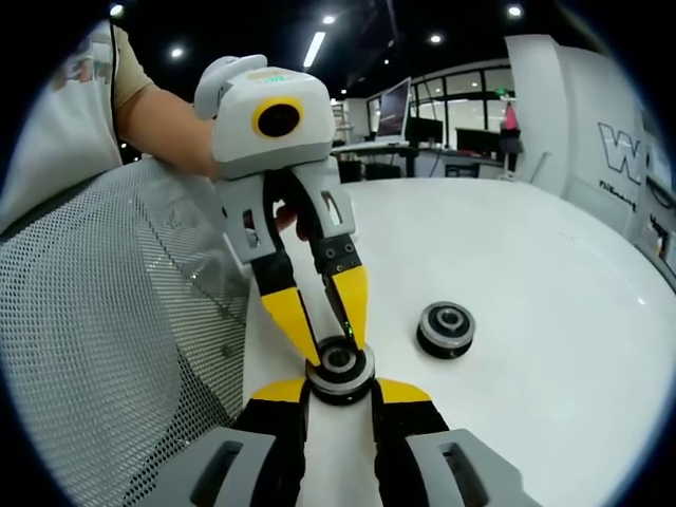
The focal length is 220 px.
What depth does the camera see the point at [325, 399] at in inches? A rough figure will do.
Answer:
5
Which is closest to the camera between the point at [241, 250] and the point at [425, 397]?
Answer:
point at [425, 397]
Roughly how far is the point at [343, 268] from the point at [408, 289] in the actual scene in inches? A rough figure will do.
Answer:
4
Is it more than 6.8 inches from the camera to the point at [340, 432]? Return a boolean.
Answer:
false
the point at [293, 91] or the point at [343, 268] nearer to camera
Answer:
point at [293, 91]
